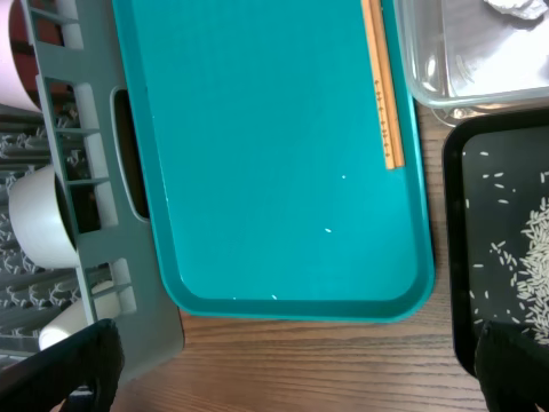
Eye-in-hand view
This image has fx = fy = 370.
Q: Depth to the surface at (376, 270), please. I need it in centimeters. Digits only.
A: 32.0
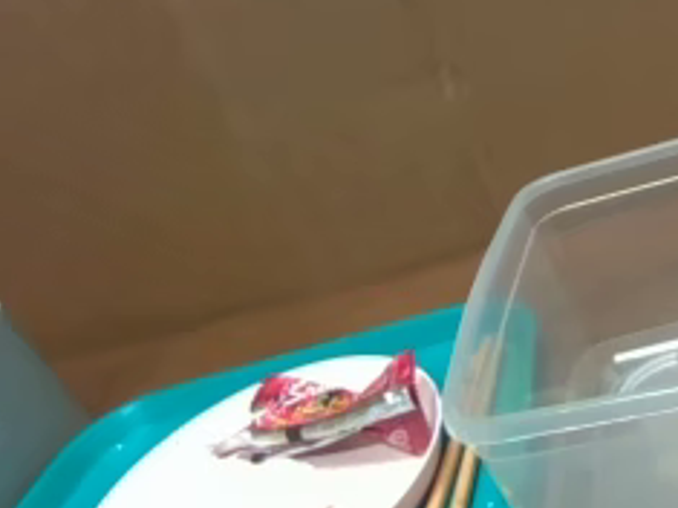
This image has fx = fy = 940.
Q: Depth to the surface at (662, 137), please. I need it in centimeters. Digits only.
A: 57.9
